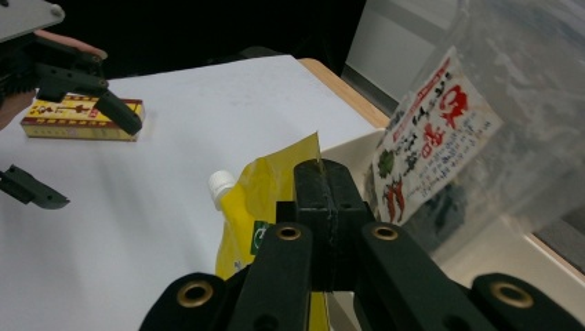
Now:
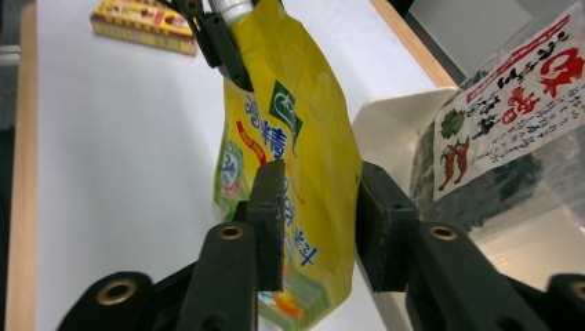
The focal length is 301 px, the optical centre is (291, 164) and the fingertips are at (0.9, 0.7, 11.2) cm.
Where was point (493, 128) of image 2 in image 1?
[417, 163]
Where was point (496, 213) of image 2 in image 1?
[435, 246]
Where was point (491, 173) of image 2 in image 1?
[424, 207]
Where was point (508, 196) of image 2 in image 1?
[441, 228]
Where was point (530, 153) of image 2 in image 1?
[451, 182]
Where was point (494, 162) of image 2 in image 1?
[424, 195]
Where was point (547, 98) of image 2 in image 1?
[449, 130]
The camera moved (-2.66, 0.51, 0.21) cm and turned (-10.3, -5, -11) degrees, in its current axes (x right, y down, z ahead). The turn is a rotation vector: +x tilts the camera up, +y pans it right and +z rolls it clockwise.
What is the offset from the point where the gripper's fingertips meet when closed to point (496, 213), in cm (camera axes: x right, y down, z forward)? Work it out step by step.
In image 1: (435, 246)
Lens distortion: small
Corrected for the turn = (435, 246) rotated by (10.3, 5, 11) degrees = (448, 221)
Shift in x = 448 − 496 = -48 px
Pixels from centre = 448 − 291 = 157 px
Depth = (focal length × move right − pixels from centre × move ahead) ÷ shift = (301 × (-2.66) − 157 × 0.21) ÷ (-48) = (-800.66 − 32.97) ÷ (-48) = -833.63 ÷ (-48) = 17.4 cm
Right of the camera = (x − centre x) × depth ÷ focal length = (496 − 291) × 17.4 ÷ 301 = 11.9 cm
Down from the camera = (y − centre y) × depth ÷ focal length = (213 − 164) × 17.4 ÷ 301 = 2.8 cm
From the fingertips = (right, down, depth) − fingertips = (11.9, 2.8, 17.4) − (0.9, 0.7, 11.2) = (11.0, 2.1, 6.2) cm
Between the fingers? no
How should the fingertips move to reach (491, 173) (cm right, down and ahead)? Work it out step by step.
In image 1: (424, 207)
Lens distortion: small
Corrected for the turn = (424, 207) rotated by (10.3, 5, 11) degrees = (448, 181)
Shift in x = 448 − 491 = -43 px
Pixels from centre = 448 − 291 = 157 px
Depth = (focal length × move right − pixels from centre × move ahead) ÷ shift = (301 × (-2.66) − 157 × 0.21) ÷ (-43) = (-800.66 − 32.97) ÷ (-43) = -833.63 ÷ (-43) = 19.4 cm
Right of the camera = (x − centre x) × depth ÷ focal length = (491 − 291) × 19.4 ÷ 301 = 12.9 cm
Down from the camera = (y − centre y) × depth ÷ focal length = (173 − 164) × 19.4 ÷ 301 = 0.6 cm
From the fingertips = (right, down, depth) − fingertips = (12.9, 0.6, 19.4) − (0.9, 0.7, 11.2) = (12.0, -0.1, 8.2) cm
Between the fingers? no
